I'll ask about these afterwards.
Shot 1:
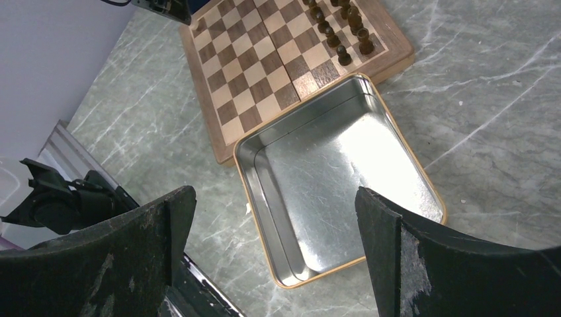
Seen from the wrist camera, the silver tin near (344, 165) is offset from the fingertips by 3.0 inches right.
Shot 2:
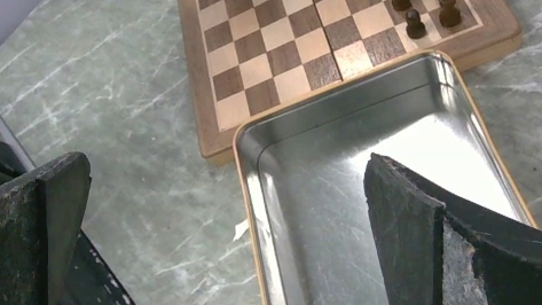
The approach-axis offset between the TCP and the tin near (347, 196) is 4.8 inches.
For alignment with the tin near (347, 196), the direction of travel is right.
